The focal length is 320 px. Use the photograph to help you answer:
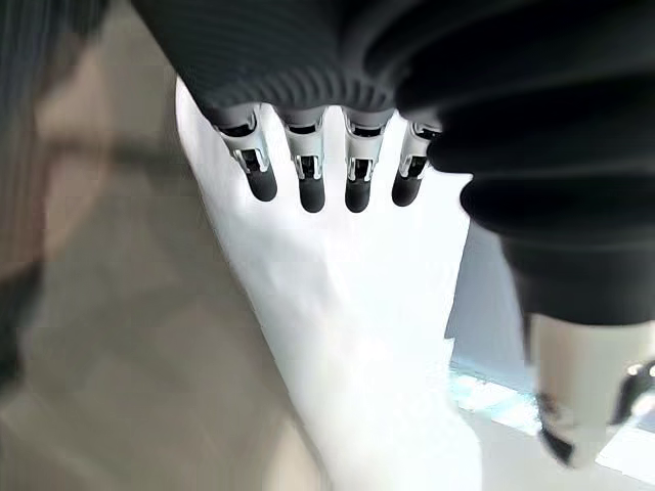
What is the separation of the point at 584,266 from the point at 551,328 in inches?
0.71

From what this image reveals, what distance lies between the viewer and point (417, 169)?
149 mm

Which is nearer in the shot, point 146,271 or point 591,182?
point 591,182

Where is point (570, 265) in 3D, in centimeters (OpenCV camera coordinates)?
(4.6, 0.0, 6.3)

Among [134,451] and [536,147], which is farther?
[134,451]

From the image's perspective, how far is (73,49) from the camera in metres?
0.338

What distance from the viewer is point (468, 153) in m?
0.064

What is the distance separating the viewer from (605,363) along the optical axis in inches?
2.67

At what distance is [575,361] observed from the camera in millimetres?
71

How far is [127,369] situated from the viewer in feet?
1.157

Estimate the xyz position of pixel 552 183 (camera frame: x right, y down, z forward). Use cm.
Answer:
(4.1, -1.5, 6.0)

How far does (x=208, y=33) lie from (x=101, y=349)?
0.405 m

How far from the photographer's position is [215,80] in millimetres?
77

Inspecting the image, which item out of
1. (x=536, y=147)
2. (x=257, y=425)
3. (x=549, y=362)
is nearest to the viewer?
(x=536, y=147)

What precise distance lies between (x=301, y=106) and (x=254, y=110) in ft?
0.087

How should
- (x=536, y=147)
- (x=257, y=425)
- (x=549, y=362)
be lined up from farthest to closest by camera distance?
(x=257, y=425) → (x=549, y=362) → (x=536, y=147)

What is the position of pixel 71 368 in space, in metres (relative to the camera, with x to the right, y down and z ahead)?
(-0.309, 0.123, 0.376)

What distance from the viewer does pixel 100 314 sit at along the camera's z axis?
35.9 centimetres

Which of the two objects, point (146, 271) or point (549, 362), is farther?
point (146, 271)

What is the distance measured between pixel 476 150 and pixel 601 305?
39mm

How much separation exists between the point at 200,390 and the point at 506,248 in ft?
1.110

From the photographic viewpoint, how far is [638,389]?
6.9 centimetres

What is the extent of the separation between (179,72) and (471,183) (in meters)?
0.074
